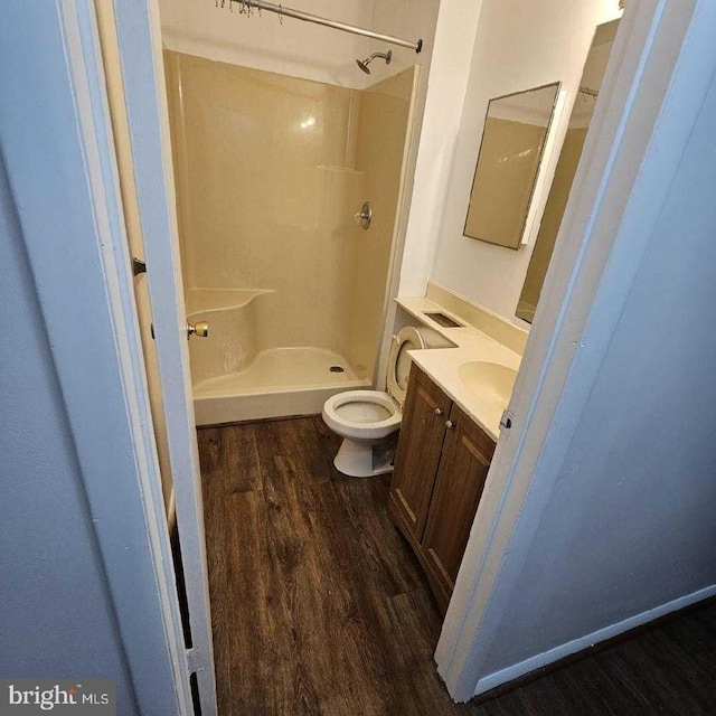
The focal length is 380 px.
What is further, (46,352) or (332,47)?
(332,47)

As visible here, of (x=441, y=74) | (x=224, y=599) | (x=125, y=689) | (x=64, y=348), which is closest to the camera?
(x=64, y=348)

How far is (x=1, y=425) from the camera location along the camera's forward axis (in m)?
0.49

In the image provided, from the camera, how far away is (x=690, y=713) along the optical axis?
1.20 metres

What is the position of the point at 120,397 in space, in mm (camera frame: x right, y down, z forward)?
(-331, 55, 524)

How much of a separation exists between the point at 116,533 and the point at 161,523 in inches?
3.2

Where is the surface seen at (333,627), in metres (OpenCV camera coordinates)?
(-0.08, 0.95, 1.33)

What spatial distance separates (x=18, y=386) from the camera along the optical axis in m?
0.48

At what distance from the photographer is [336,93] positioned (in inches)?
99.0

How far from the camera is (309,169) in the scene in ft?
8.76

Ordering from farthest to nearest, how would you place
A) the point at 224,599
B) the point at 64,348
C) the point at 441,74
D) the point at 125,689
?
the point at 441,74 > the point at 224,599 > the point at 125,689 > the point at 64,348

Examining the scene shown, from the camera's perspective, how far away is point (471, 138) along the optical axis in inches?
71.6

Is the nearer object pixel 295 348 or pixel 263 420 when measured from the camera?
pixel 263 420

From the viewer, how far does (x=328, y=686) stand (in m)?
1.17

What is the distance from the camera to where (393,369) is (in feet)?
6.70

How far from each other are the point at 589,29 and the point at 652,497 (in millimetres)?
1513

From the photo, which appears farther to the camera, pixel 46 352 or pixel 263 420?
pixel 263 420

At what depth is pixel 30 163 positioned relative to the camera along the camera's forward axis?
396 mm

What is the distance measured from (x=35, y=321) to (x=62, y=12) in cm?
32

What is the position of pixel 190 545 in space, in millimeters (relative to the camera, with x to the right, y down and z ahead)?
(-360, 404, 812)

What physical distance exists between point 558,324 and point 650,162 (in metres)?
0.29

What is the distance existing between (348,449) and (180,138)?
217cm

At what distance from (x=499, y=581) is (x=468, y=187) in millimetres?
1675
